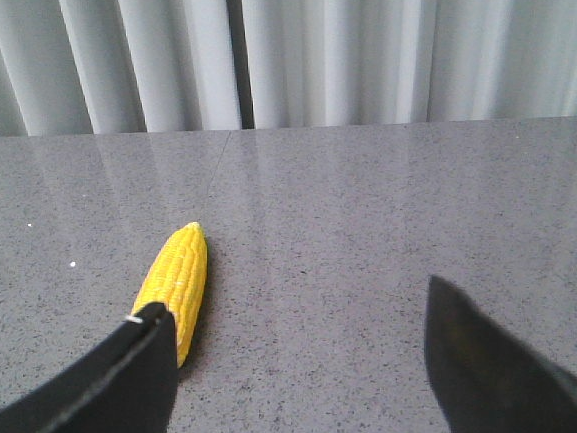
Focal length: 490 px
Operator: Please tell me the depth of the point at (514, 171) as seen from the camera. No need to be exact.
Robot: Around 61 cm.
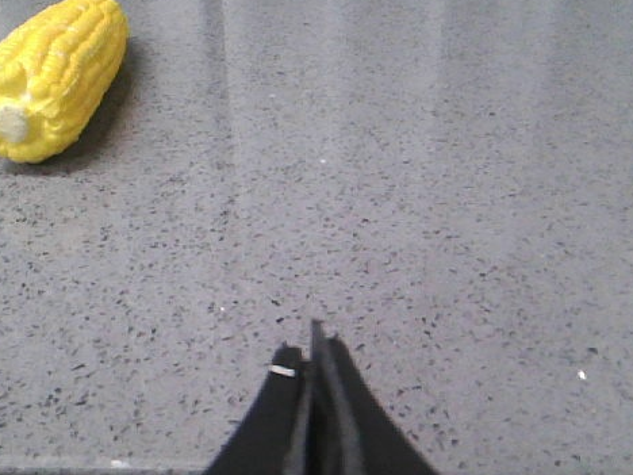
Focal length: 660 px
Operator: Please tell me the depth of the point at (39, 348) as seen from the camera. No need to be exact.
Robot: Around 21 cm.
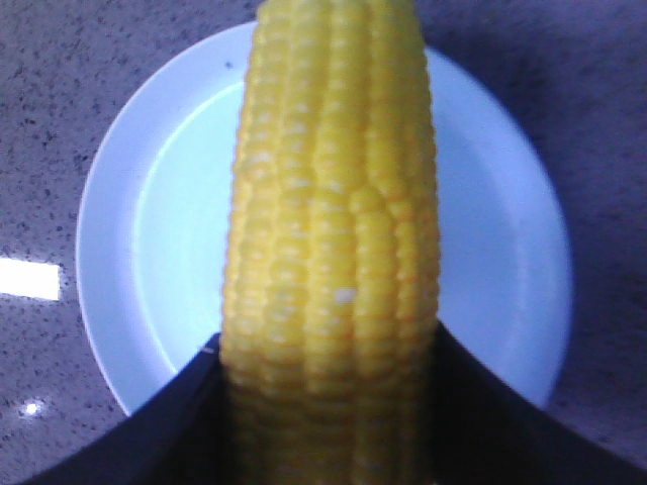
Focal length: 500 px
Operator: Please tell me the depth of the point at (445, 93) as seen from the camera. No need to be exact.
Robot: Around 17 cm.
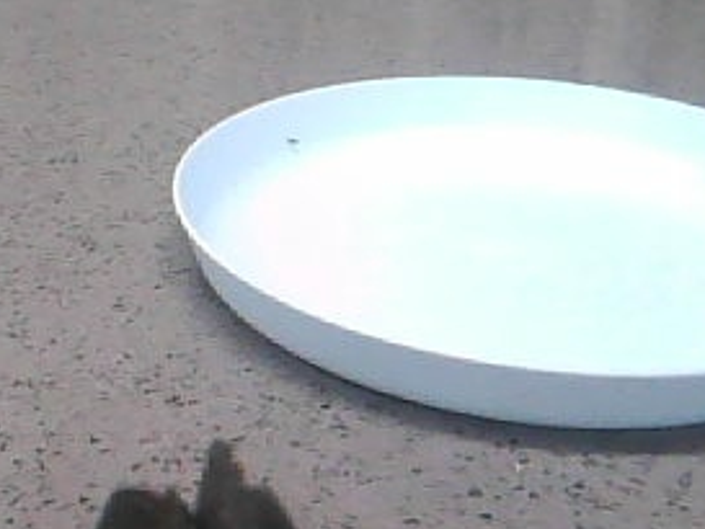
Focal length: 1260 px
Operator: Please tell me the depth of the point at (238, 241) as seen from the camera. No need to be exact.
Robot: Around 34 cm.
